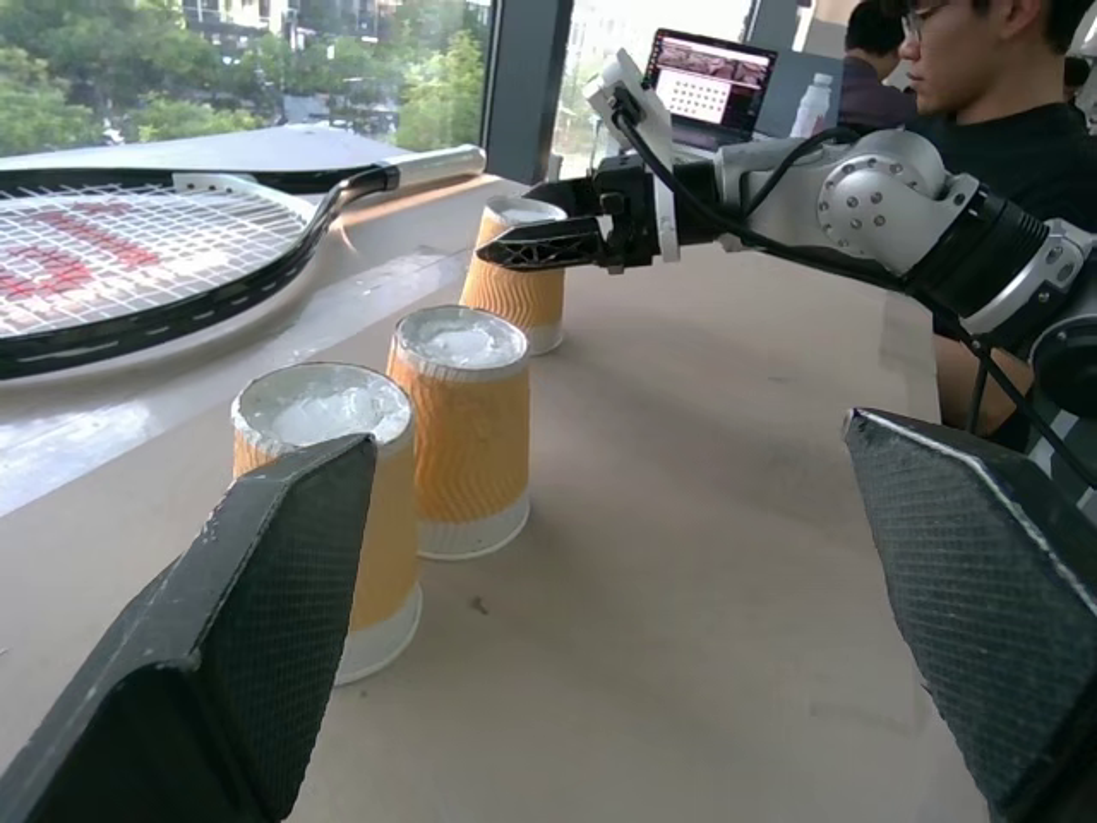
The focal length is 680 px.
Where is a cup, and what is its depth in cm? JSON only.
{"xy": [458, 359], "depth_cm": 24.7}
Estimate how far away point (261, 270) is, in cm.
41.0
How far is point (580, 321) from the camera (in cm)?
48.5
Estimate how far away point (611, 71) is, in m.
0.335
